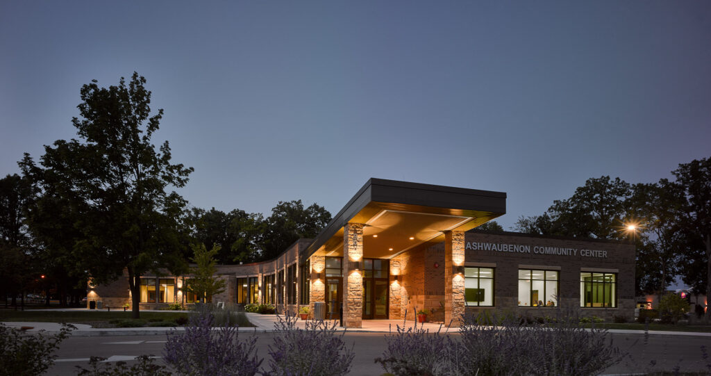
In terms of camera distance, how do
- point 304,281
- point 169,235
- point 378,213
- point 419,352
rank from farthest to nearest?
point 304,281
point 169,235
point 378,213
point 419,352

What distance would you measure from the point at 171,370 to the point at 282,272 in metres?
28.6

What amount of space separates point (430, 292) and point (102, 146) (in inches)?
719

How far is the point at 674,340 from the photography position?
60.2 feet

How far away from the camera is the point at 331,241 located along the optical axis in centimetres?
2395

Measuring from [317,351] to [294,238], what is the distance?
6401 centimetres

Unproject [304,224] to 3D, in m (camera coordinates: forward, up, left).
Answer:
(70.50, -5.08, 7.04)

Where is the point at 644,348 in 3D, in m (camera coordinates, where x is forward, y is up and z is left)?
(13.89, -4.36, -7.86)

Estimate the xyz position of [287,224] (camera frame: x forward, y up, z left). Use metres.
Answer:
(67.88, -4.80, 9.09)

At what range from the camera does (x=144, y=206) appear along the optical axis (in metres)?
26.8

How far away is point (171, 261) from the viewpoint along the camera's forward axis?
26.8m

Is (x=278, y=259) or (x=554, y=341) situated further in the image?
(x=278, y=259)

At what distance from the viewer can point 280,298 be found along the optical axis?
122 feet

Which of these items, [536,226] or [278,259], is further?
[536,226]

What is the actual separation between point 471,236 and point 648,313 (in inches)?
628

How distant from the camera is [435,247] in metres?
26.4

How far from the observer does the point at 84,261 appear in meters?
24.8

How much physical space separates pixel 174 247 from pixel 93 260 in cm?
388

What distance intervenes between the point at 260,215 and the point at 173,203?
146ft

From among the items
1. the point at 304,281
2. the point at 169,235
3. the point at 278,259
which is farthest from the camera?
the point at 278,259

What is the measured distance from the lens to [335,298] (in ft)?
91.4

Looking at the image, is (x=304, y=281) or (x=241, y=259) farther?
(x=241, y=259)

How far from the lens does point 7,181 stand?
5803 centimetres
